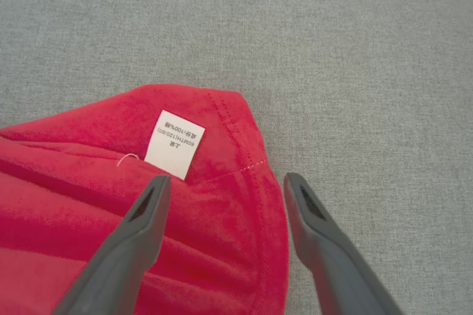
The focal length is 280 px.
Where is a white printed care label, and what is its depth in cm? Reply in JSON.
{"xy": [178, 133], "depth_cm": 15.8}
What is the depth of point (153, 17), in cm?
19.5
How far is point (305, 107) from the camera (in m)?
0.182
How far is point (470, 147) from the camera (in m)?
0.185
